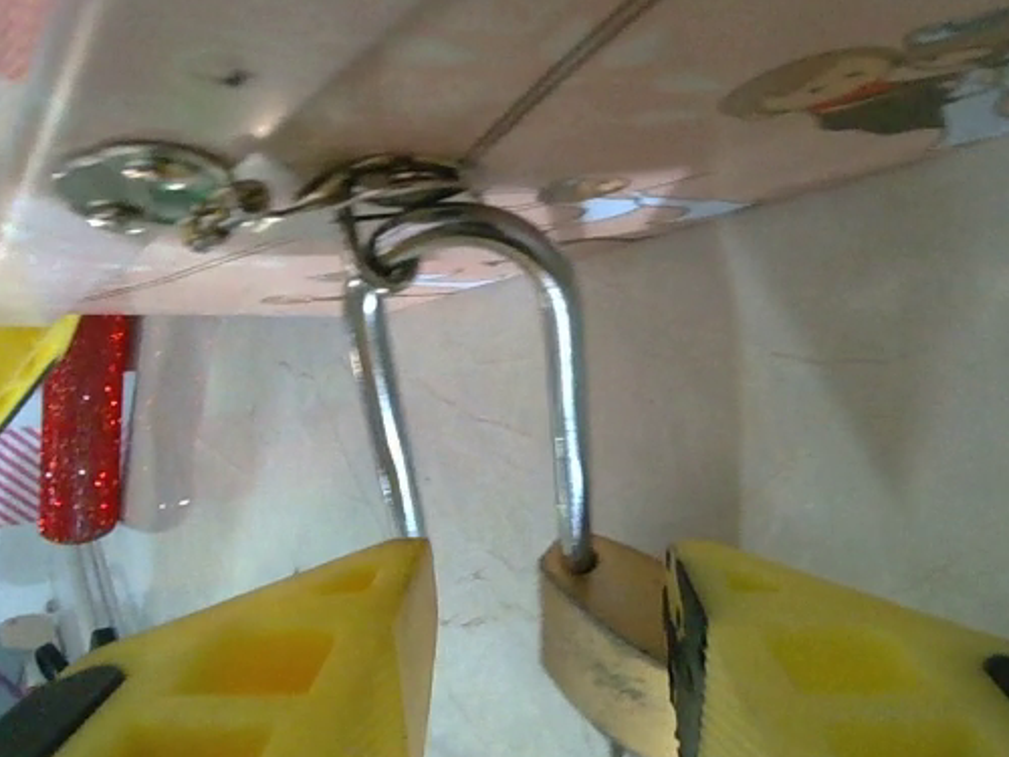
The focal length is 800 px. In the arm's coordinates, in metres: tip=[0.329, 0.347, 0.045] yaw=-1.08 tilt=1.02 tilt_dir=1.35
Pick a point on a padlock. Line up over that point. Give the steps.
Padlock: at (606, 644)
Going straight down, the gripper lands at: (647, 559)
Error right in the image: about 0.000 m
Error up in the image: about -0.009 m
Image right, in the arm's axes = (cos(yaw), sin(yaw)) = (cos(-1.08), sin(-1.08)) = (0.471, -0.882)
Image up, in the arm's axes = (-sin(yaw), cos(yaw)) = (0.882, 0.471)
Move = error right * image right + error up * image up = 0.000 * (0.471, -0.882) + (-0.009) * (0.882, 0.471) = (-0.008, -0.004) m
Goal = tip + move = (0.329, 0.347) + (-0.008, -0.004) = (0.321, 0.343) m
Length of the move = sqrt((-0.008)^2 + (-0.004)^2) = 0.009 m
Lined up to begin with (within 0.02 m)? 0.009 < 0.02, so yes
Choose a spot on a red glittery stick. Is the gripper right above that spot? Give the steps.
Red glittery stick: at (87, 422)
Going straight down, the gripper lands at: (647, 559)
Error right in the image: about -0.401 m
Error up in the image: about 0.006 m
Image right, in the arm's axes = (cos(yaw), sin(yaw)) = (cos(-1.08), sin(-1.08)) = (0.471, -0.882)
Image up, in the arm's axes = (-sin(yaw), cos(yaw)) = (0.882, 0.471)
Move = error right * image right + error up * image up = -0.401 * (0.471, -0.882) + 0.006 * (0.882, 0.471) = (-0.184, 0.357) m
Goal = tip + move = (0.329, 0.347) + (-0.184, 0.357) = (0.145, 0.704) m
Length of the move = sqrt((-0.184)^2 + 0.357^2) = 0.402 m
Lined up (within 0.02 m)? 0.402 >= 0.02, so no
